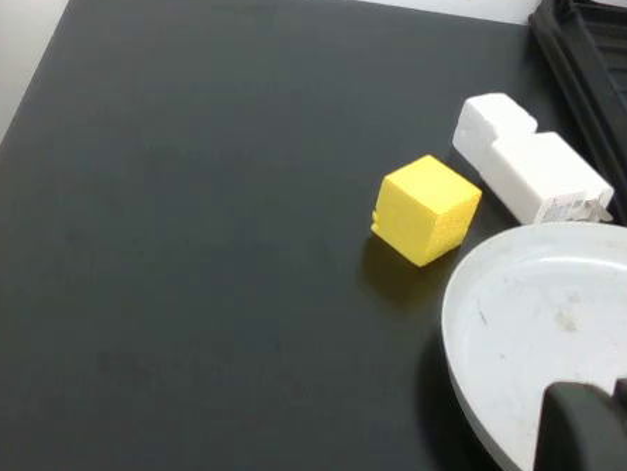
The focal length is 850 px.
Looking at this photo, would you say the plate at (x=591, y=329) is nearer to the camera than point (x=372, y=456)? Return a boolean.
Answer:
False
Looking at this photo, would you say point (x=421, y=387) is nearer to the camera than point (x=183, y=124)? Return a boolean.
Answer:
True
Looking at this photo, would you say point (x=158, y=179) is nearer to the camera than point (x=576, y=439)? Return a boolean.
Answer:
False
